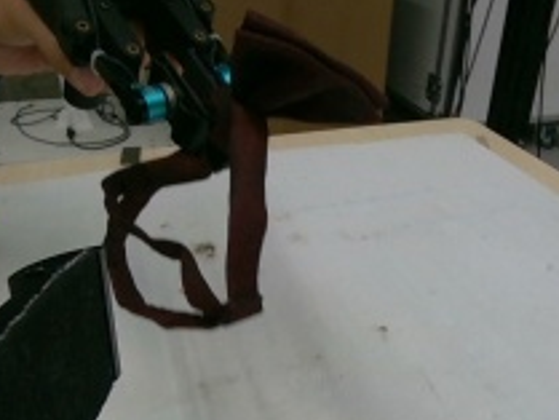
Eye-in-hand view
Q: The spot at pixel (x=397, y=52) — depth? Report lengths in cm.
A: 257.8
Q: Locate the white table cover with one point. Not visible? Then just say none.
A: (x=448, y=327)
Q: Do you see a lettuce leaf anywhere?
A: Nope
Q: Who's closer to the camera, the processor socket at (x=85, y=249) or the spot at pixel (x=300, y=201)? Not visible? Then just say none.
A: none
